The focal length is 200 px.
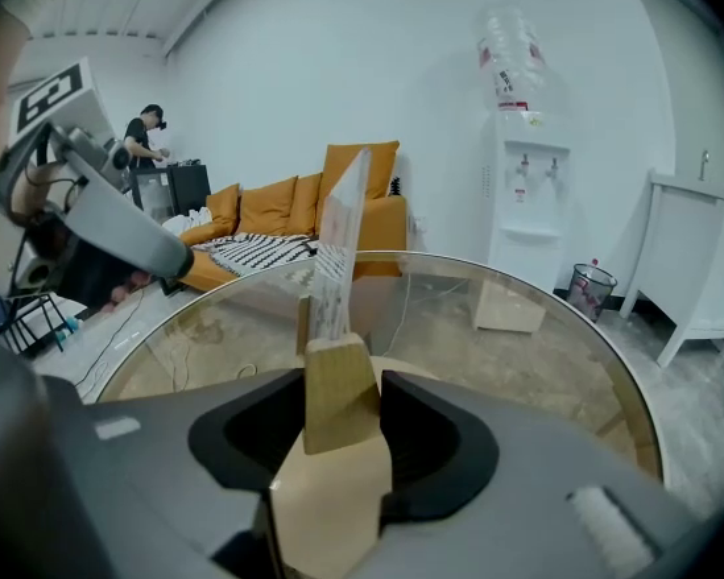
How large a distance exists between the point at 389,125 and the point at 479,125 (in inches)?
16.22

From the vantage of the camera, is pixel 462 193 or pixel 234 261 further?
pixel 462 193

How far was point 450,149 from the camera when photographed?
2.450 ft

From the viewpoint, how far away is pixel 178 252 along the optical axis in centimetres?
8.2

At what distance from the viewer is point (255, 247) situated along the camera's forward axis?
2.697 feet

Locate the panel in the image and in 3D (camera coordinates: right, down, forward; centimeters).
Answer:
(343, 249), at (-0.9, -1.9, 9.3)

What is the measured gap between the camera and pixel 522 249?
58.5 centimetres

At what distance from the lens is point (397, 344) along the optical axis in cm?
47.3

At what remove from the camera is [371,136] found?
0.832 m

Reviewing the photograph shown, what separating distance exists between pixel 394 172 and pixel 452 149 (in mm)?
293

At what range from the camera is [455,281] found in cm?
36.4

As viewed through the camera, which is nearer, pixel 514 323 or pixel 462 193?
pixel 514 323

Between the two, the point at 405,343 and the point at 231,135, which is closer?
the point at 405,343

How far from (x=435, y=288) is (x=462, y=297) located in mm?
55

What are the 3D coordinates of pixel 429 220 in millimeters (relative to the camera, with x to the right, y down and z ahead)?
(339, -337, 942)

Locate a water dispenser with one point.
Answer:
[518,190]

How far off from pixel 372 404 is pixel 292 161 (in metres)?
1.334

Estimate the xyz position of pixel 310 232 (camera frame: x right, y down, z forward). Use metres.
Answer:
(-0.250, -0.277, 0.929)

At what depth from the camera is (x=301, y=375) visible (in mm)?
88
